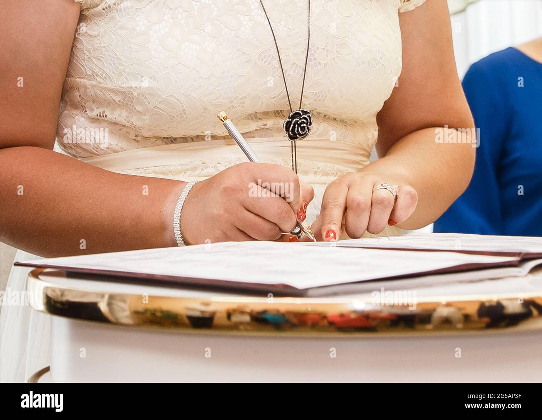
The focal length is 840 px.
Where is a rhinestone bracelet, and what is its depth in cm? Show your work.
Location: (178, 213)
Endpoints: (176, 243), (188, 182)
Span in pixels = √((188 − 176)² + (243 − 182)²) = 62 px
True span ≈ 4.6 cm
Distance = focal length × true span / span in pixels = 840 × 4.6 / 62 = 62.3 cm
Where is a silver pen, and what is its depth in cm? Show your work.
Location: (256, 158)
Endpoints: (220, 112), (314, 241)
Span in pixels = √((314 − 220)² + (241 − 112)²) = 160 px
True span ≈ 12.6 cm
Distance = focal length × true span / span in pixels = 840 × 12.6 / 160 = 66.2 cm
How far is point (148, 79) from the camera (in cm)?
70.1
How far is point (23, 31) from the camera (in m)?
0.651
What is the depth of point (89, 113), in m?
0.735
